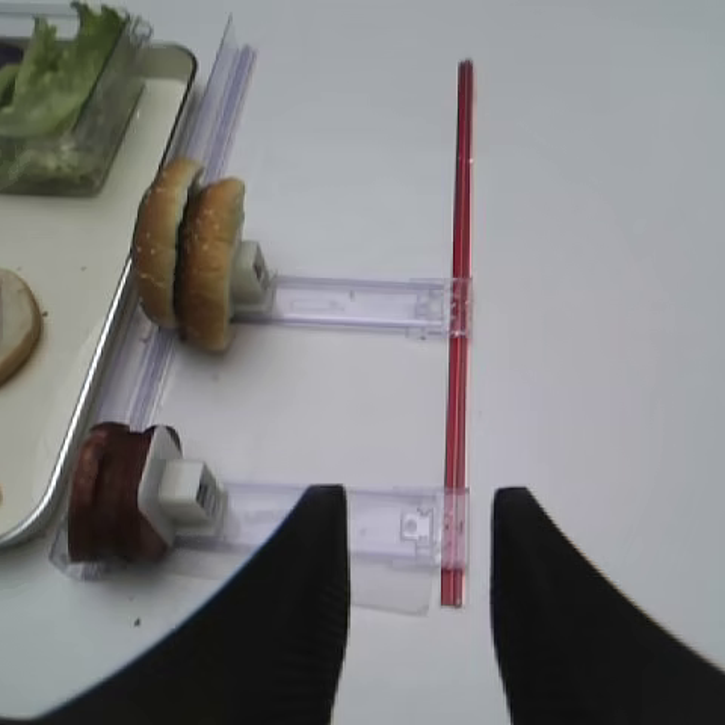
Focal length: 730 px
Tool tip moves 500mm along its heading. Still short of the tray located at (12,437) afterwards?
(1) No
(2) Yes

1

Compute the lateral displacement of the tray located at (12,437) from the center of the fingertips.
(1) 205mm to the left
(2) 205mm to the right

1

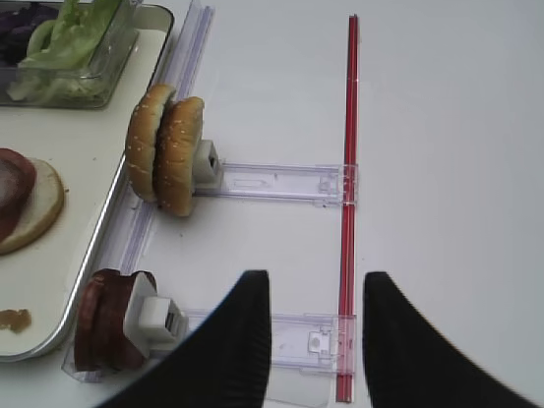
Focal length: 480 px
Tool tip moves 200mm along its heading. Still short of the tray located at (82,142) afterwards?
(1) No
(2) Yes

2

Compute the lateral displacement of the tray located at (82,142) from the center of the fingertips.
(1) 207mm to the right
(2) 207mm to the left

2

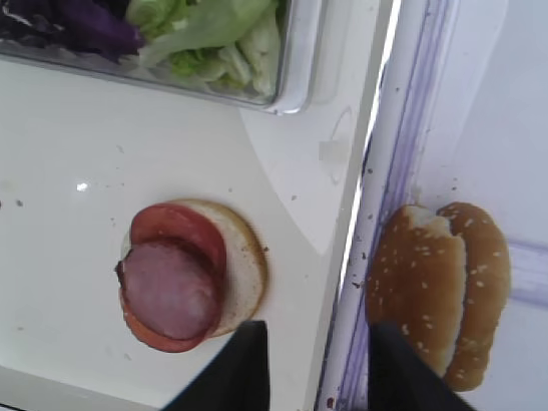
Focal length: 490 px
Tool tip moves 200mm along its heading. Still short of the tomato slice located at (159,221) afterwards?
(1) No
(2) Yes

1

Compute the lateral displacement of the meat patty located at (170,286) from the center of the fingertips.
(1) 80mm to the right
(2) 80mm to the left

2

